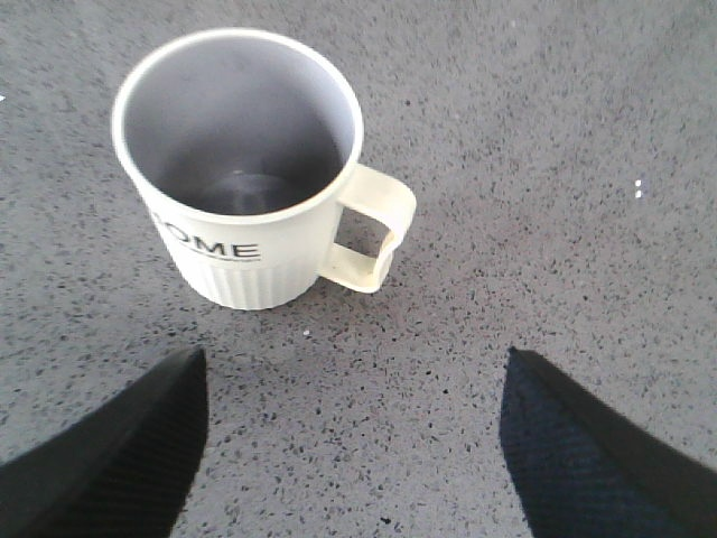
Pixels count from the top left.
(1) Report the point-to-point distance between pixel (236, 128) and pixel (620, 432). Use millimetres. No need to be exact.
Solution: It comes to 211 millimetres.
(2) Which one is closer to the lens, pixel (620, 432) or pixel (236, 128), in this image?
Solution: Pixel (620, 432) is closest.
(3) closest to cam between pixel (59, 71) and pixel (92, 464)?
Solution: Pixel (92, 464) sits closer.
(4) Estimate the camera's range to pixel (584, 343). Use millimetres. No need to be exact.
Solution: 279 millimetres.
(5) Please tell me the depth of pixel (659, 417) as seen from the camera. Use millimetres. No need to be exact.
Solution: About 267 millimetres from the camera.
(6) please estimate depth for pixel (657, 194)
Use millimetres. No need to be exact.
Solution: Depth: 324 millimetres.
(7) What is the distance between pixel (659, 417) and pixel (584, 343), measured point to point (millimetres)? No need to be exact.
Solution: About 47 millimetres.
